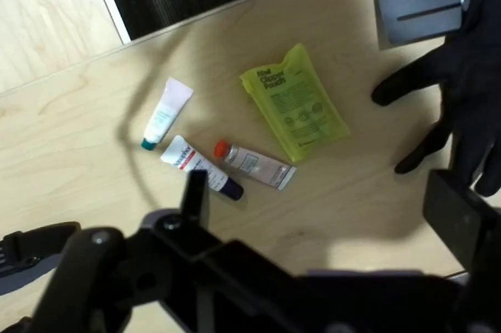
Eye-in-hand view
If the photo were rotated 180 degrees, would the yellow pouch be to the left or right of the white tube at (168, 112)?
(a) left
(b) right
(a) left
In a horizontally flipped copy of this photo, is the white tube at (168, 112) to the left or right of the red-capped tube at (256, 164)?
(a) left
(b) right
(b) right
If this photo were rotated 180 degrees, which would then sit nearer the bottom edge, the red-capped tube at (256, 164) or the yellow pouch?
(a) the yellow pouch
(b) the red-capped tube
(a) the yellow pouch
